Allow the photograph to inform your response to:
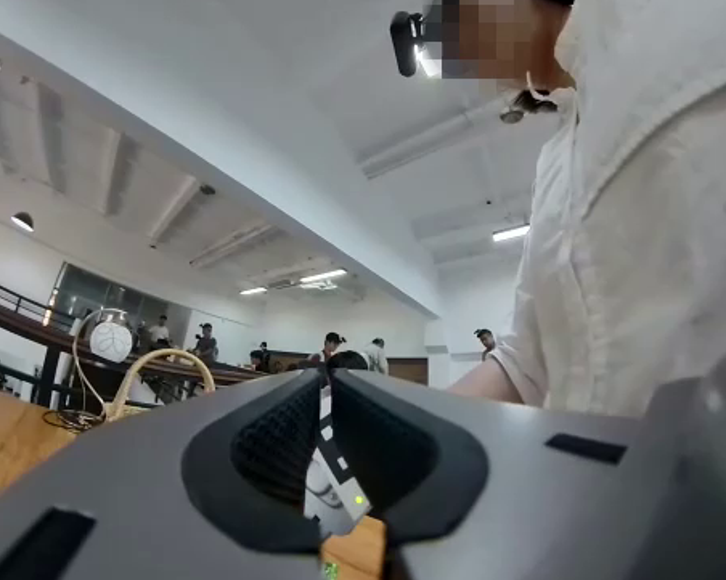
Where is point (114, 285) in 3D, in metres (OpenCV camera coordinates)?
(-5.148, 0.094, 3.551)

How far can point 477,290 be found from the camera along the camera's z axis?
166.82 inches

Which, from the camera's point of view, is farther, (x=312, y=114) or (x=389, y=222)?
(x=389, y=222)

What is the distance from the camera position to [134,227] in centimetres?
377.3

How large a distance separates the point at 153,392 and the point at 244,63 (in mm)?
4608

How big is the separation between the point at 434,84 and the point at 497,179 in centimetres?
150.4

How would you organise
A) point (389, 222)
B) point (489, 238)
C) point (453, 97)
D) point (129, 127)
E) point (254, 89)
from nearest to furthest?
point (129, 127), point (254, 89), point (453, 97), point (389, 222), point (489, 238)

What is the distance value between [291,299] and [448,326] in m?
3.639

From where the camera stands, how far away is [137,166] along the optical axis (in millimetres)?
2420

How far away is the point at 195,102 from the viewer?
3.445 feet

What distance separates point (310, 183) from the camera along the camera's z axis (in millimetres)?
1962

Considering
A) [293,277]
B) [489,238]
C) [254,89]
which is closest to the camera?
[254,89]

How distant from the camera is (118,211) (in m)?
3.250

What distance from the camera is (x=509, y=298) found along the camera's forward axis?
394.2cm

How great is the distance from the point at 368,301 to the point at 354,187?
10.203ft

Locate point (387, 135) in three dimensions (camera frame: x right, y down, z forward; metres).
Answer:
(0.331, -1.721, 2.422)

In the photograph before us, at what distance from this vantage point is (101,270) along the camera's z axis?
3248 mm

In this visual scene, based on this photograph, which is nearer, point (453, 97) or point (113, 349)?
point (113, 349)

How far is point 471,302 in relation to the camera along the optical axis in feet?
13.926

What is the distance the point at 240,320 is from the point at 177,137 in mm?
5239

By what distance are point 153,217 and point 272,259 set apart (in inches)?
104.82

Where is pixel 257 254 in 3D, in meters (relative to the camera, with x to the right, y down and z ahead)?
(-2.214, -0.720, 4.763)

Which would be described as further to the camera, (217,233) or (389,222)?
(217,233)
